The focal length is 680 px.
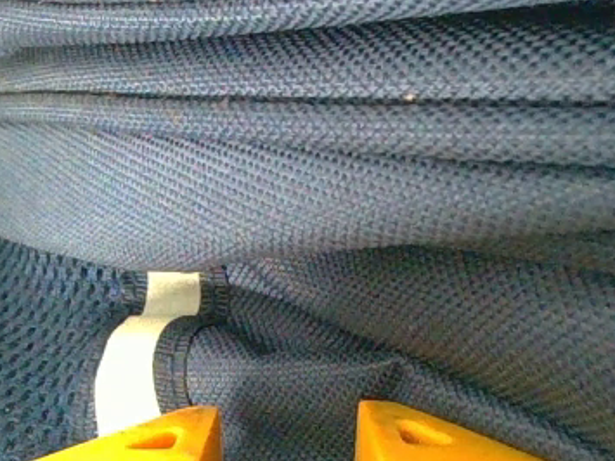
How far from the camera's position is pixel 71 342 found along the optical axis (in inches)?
4.23

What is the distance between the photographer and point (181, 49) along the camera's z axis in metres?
0.08

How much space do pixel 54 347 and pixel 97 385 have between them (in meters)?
0.01

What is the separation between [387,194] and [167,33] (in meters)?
0.03

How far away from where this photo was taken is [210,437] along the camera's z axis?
0.08 meters

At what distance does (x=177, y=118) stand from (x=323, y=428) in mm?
44

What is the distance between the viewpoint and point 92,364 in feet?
0.34

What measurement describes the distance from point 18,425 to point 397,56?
0.08 m

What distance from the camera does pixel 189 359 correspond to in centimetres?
9.6

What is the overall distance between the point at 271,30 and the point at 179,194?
2.5cm

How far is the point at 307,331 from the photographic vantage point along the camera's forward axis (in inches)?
3.61

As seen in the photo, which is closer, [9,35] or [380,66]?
[380,66]

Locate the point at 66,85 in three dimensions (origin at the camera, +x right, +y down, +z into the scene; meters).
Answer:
(-0.034, -0.020, 0.094)

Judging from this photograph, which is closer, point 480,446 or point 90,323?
point 480,446

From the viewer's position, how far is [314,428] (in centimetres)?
9.0

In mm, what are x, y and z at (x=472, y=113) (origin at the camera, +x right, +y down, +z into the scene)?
(15, -11, 64)

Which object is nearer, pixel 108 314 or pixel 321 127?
pixel 321 127

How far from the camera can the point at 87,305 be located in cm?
10.9

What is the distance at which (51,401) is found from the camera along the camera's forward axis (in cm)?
10.4

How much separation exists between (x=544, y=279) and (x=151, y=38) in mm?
52

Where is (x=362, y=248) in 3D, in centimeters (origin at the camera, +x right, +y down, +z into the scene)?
(0.7, 0.2, 8.3)
